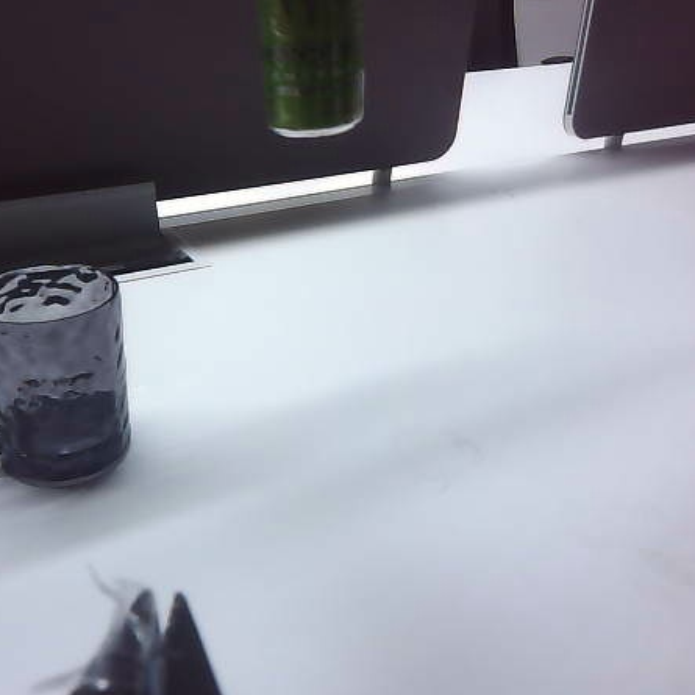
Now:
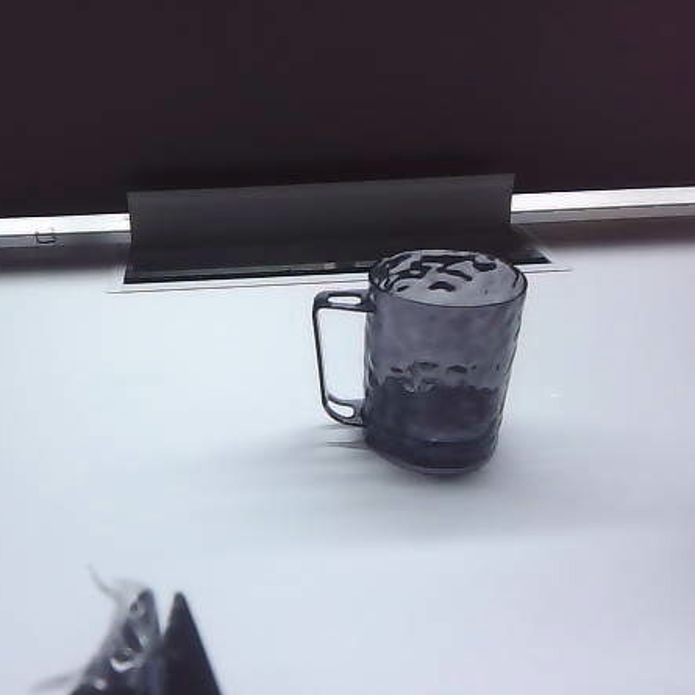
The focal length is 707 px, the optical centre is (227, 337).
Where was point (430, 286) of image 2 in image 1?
[44, 302]
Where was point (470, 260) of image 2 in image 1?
[74, 272]
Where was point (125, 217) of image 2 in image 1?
out of view
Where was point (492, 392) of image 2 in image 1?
[108, 395]
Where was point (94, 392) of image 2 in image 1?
out of view
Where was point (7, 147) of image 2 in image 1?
out of view
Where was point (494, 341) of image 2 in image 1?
[92, 348]
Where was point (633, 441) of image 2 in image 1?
[248, 414]
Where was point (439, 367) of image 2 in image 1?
[47, 382]
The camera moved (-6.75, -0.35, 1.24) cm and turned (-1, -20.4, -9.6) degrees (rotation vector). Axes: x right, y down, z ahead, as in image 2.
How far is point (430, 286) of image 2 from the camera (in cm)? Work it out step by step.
Match in image 1: (44, 302)
Lens distortion: small
With the camera's turn undone = (44, 302) rotated by (1, 20.4, 9.6) degrees = (308, 282)
Shift in x = 308 - 430 = -122 px
Pixels from centre = 308 - 227 = 81 px
Depth = (focal length · move right - pixels from centre · move ahead) / shift = (707 · (-6.75) - 81 · 1.24) / (-122) = (-4772.25 - 100.44) / (-122) = -4872.69 / (-122) = 39.9 cm
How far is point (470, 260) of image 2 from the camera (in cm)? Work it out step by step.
Match in image 1: (74, 272)
Lens distortion: small
With the camera's turn undone = (74, 272) rotated by (1, 20.4, 9.6) degrees = (342, 257)
Shift in x = 342 - 470 = -128 px
Pixels from centre = 342 - 227 = 115 px
Depth = (focal length · move right - pixels from centre · move ahead) / shift = (707 · (-6.75) - 115 · 1.24) / (-128) = (-4772.25 - 142.6) / (-128) = -4914.85 / (-128) = 38.4 cm
